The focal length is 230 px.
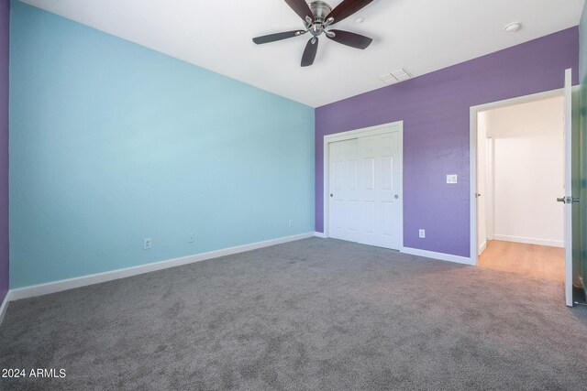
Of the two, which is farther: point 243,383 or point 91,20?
point 91,20

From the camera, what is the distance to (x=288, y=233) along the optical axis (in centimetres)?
463

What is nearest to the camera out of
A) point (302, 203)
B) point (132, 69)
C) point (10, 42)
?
point (10, 42)

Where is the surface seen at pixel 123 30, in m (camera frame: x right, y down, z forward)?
(-1.87, -1.82, 2.58)

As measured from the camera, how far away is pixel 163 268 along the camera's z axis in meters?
3.04

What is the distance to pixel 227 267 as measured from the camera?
309 centimetres

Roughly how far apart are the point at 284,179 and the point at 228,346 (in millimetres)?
3305

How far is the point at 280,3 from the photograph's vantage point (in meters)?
2.20

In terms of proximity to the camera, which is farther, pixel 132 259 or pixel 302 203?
pixel 302 203

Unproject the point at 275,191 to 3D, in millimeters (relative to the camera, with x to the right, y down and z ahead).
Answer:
(-334, -69, 4387)

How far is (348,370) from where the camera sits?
4.32 ft

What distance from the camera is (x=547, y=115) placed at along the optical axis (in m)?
4.17

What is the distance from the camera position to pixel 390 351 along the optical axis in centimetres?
147

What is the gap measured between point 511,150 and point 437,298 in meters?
4.15

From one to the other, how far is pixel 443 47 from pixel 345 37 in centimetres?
141

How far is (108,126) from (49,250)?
54.7 inches

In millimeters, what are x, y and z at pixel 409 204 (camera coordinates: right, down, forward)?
(1862, 147, 3766)

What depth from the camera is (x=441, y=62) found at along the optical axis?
322 cm

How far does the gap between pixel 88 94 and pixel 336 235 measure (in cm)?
432

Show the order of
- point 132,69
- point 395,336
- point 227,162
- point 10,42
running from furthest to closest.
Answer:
point 227,162, point 132,69, point 10,42, point 395,336

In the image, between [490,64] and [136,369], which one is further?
[490,64]

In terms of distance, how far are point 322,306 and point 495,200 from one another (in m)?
4.78

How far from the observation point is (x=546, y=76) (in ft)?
8.67
